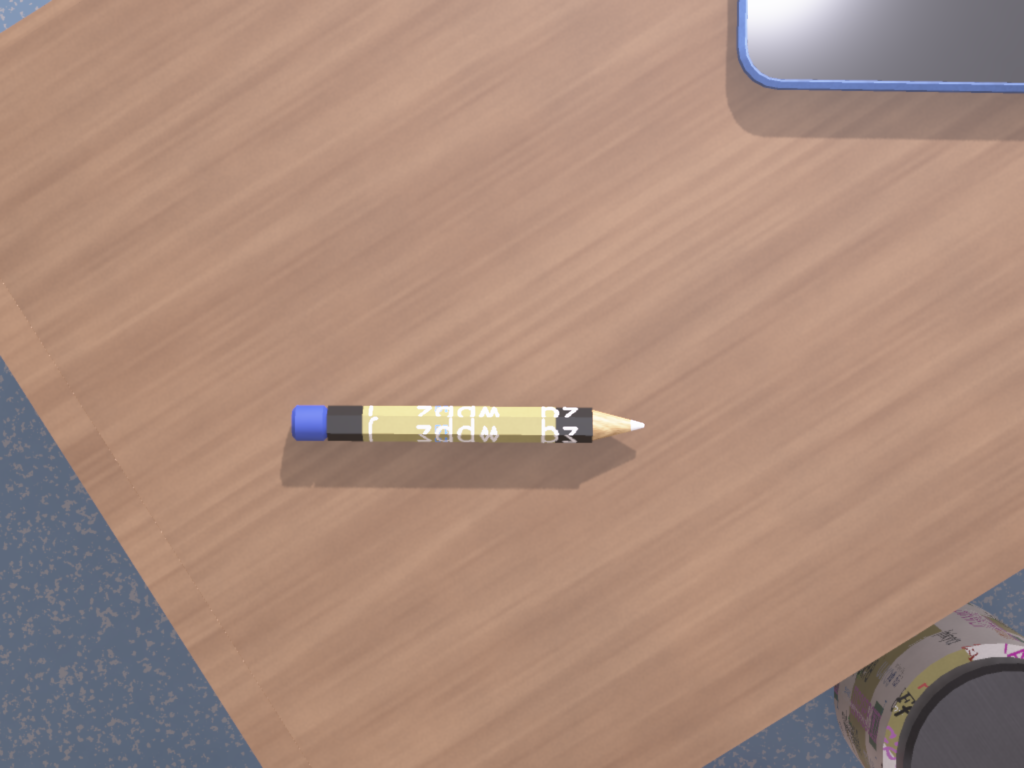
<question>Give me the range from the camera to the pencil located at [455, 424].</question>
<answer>0.544 m</answer>
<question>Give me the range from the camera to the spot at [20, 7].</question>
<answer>0.744 m</answer>
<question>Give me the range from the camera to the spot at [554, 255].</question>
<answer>0.551 m</answer>
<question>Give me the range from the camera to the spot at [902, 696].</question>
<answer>0.648 m</answer>
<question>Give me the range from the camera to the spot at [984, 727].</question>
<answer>0.628 m</answer>
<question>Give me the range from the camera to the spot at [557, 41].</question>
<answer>0.548 m</answer>
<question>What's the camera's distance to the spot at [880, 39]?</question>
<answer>0.540 m</answer>
